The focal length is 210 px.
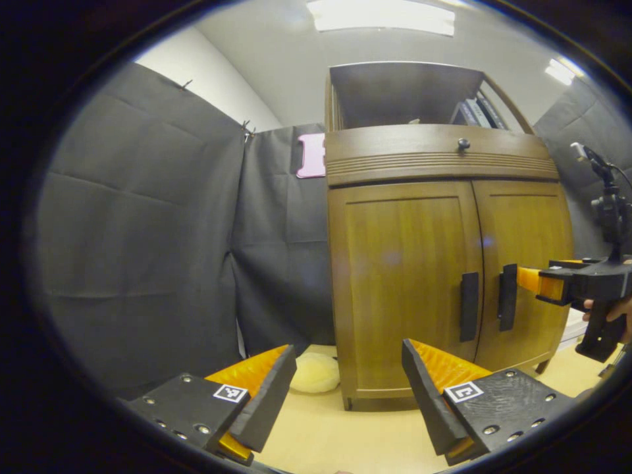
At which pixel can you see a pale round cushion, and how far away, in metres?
(315,372), 0.520 metres

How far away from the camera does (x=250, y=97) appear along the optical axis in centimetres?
205.0

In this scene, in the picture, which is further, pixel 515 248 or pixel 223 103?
pixel 223 103

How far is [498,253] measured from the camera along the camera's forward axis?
288mm

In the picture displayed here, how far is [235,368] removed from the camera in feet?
0.348

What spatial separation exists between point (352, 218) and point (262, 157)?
3.558ft

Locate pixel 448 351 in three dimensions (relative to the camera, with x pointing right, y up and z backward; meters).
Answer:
(0.252, -0.260, -0.297)

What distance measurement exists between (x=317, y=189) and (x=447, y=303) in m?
0.910

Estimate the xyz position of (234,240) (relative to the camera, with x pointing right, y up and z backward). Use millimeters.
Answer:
(-438, -20, -1073)

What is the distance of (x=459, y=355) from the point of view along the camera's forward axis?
28.8 centimetres

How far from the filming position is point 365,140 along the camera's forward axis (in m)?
0.417

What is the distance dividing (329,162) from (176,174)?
82.4cm

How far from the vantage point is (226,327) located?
0.869 meters

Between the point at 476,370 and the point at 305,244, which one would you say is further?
the point at 305,244

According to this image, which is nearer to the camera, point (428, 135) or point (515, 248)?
point (515, 248)

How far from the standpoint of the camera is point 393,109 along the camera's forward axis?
758 mm

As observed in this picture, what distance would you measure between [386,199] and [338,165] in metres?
0.136

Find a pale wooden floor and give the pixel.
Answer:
(335, 434)

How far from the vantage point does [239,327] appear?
1.014 metres
